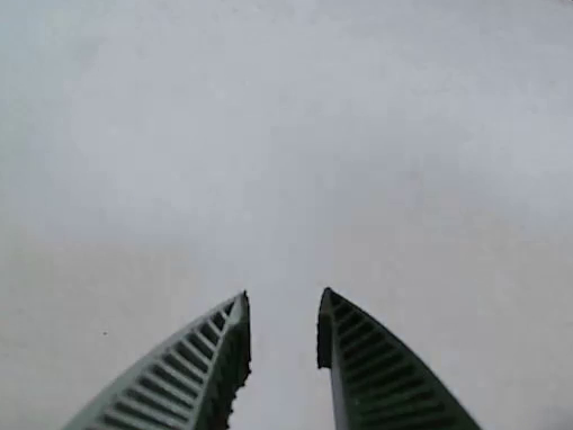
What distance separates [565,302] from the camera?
0.748ft

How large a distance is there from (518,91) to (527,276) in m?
0.110

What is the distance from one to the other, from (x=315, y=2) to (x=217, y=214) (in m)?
0.148

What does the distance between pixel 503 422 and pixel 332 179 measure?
4.88 inches

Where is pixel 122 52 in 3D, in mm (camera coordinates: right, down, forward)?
(-86, -85, 264)

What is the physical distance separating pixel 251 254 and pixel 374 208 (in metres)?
0.062

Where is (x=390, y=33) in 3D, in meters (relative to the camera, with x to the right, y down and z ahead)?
(0.059, -0.104, 0.292)

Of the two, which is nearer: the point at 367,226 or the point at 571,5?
the point at 367,226

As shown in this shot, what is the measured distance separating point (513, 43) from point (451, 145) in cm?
8.9

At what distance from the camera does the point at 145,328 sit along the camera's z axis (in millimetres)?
203

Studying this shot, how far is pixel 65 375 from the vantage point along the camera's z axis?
0.628ft

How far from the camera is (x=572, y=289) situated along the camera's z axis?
0.758 feet

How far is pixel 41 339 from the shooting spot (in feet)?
0.644

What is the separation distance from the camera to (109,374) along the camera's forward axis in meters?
0.193

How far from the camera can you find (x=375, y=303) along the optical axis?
21.8 centimetres

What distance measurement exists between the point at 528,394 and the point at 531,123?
141 mm

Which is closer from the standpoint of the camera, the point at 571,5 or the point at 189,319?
the point at 189,319

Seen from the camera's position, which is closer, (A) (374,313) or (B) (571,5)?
(A) (374,313)

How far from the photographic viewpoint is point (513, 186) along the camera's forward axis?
25.3 cm

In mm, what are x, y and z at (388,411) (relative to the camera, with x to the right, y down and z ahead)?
(18, 34, 88)

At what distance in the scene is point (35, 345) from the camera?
195 millimetres
